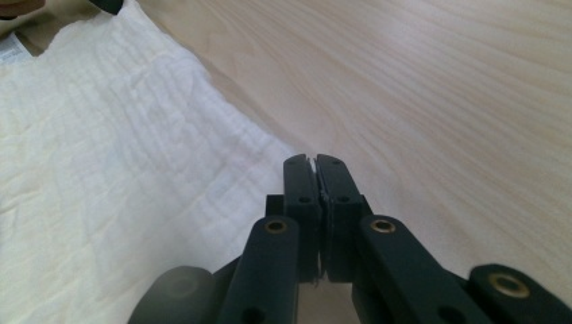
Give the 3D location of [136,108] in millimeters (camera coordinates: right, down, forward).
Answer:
(-94, -34, 185)

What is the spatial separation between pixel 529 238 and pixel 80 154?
224 mm

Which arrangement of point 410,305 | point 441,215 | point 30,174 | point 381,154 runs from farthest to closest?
point 30,174, point 381,154, point 441,215, point 410,305

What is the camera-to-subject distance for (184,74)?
193 mm

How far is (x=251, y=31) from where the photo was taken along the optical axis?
213 mm

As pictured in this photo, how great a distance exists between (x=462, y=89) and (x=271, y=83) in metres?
0.103

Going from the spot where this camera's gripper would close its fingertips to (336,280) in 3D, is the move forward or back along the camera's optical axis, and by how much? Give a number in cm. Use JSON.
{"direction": "back", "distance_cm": 3.5}

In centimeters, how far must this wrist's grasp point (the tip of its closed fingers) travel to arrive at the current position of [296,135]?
4.5

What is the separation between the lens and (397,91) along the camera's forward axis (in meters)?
0.155

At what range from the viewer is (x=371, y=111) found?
15.1 cm

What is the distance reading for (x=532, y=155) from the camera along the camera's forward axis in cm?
12.2

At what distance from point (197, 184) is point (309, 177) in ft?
0.255

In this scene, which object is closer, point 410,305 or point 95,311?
point 410,305

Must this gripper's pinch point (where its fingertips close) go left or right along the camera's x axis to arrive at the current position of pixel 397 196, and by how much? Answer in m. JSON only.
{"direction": "right", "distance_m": 0.039}

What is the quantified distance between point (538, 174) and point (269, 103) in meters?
0.129

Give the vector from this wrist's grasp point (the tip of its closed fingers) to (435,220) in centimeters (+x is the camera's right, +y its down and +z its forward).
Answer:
(5.1, 1.7, 0.4)

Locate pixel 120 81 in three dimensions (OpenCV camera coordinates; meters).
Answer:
(-0.116, -0.056, 0.205)

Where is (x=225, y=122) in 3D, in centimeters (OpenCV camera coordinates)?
(-3.3, -2.2, 16.4)

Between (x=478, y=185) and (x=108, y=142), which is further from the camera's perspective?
(x=108, y=142)

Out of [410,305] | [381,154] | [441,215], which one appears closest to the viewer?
[410,305]

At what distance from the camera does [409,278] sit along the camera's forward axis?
0.173ft

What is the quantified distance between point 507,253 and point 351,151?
0.071 metres

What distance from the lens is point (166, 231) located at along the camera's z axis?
13.6 cm

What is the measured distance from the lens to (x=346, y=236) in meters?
0.075

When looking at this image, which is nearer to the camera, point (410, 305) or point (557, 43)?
point (410, 305)

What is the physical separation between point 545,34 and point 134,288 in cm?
24.0

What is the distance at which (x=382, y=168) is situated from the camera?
0.436 feet
